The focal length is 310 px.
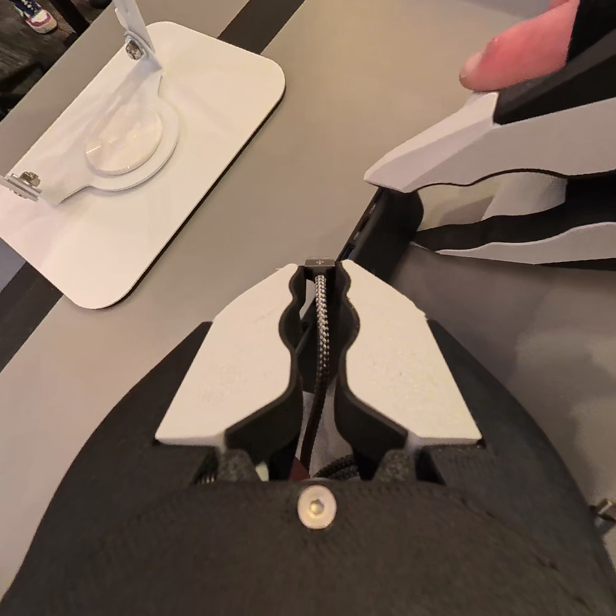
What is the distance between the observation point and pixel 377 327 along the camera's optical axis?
3.55 inches

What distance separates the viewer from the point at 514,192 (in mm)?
148

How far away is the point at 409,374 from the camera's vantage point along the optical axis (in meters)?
0.076

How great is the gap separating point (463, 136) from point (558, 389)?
131 millimetres

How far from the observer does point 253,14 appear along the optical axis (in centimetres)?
25.0

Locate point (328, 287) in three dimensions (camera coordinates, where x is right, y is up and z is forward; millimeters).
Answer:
(9, 10, 133)

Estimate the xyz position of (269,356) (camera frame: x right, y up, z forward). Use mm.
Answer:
(-10, -12, 83)

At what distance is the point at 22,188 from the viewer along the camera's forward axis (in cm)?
21.7

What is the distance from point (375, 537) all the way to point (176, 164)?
0.250 meters

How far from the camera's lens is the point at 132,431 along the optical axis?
0.219ft

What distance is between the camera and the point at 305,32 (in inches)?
9.24

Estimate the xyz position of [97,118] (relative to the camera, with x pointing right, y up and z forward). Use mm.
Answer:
(-167, 152, 245)

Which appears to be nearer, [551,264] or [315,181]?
[551,264]

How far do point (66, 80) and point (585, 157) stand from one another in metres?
0.390

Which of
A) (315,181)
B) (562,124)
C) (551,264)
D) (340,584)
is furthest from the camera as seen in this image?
(315,181)

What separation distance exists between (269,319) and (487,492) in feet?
0.214

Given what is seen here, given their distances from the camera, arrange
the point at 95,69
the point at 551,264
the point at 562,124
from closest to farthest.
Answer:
the point at 562,124 < the point at 551,264 < the point at 95,69

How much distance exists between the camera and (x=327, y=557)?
0.046 m

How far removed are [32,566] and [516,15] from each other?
0.341m

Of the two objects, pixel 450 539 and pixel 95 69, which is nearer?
pixel 450 539

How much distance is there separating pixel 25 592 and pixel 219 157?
228 millimetres

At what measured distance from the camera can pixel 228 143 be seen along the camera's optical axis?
22.0 cm

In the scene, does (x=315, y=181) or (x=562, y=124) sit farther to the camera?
(x=315, y=181)
